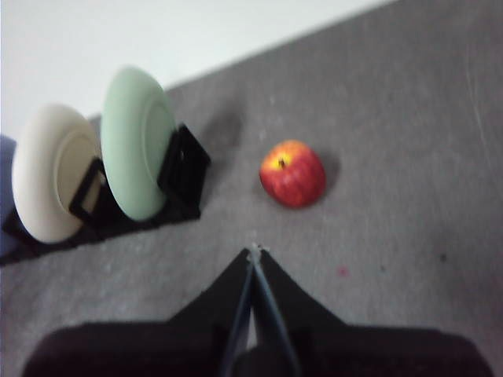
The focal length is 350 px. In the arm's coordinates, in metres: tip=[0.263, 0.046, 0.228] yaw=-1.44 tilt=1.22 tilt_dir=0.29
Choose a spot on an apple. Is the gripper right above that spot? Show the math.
Apple: at (292, 173)
Going straight down, the gripper lands: below the picture
Error right in the picture ≈ -0.019 m
Error up in the picture ≈ 0.204 m
Picture right, in the arm's axes = (cos(yaw), sin(yaw)) = (cos(-1.44), sin(-1.44)) = (0.130, -0.991)
Picture up, in the arm's axes = (-sin(yaw), cos(yaw)) = (0.991, 0.130)
Move = error right · picture right + error up · picture up = -0.019 · (0.130, -0.991) + 0.204 · (0.991, 0.130) = (0.200, 0.045) m
Goal = tip + move = (0.263, 0.046) + (0.200, 0.045) = (0.463, 0.091) m
Distance to move = √(0.200² + 0.045²) = 0.205 m
Lined up (within 0.02 m)? 0.205 ≥ 0.02, so no
